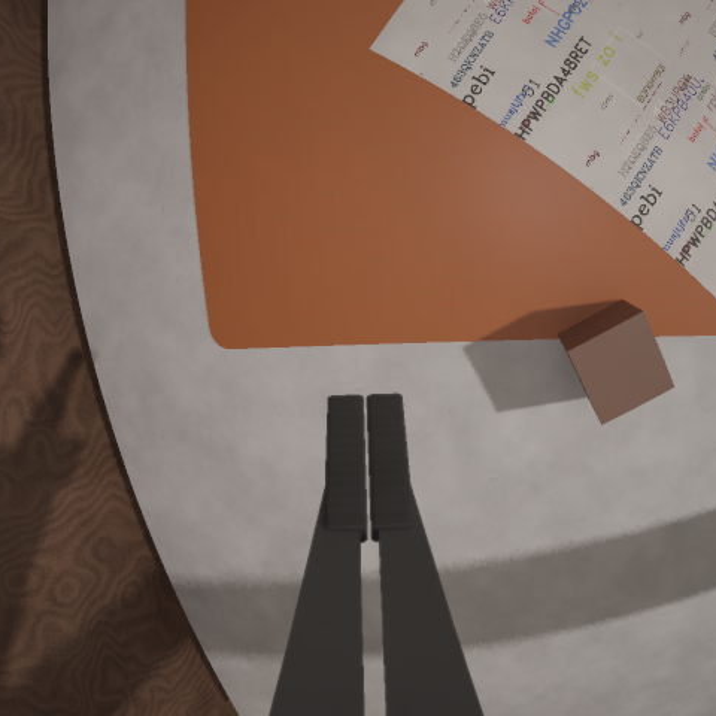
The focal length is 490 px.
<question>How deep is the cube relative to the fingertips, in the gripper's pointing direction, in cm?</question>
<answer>about 9 cm</answer>
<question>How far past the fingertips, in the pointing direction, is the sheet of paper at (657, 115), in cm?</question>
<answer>about 20 cm</answer>
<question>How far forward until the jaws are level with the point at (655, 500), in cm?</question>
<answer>about 6 cm</answer>
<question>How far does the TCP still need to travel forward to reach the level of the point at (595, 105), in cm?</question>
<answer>about 21 cm</answer>
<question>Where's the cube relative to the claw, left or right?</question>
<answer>right</answer>
